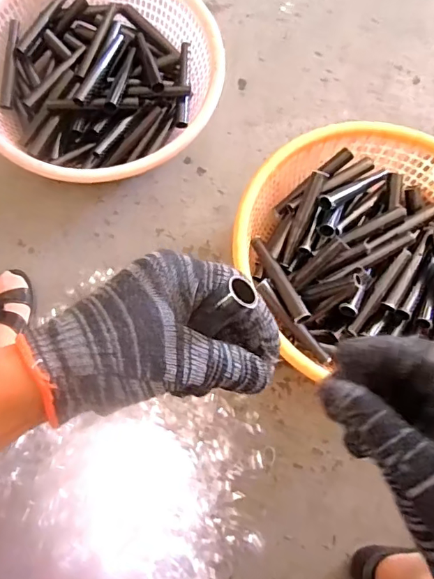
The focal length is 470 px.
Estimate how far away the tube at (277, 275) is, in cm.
68.9
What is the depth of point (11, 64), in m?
0.786
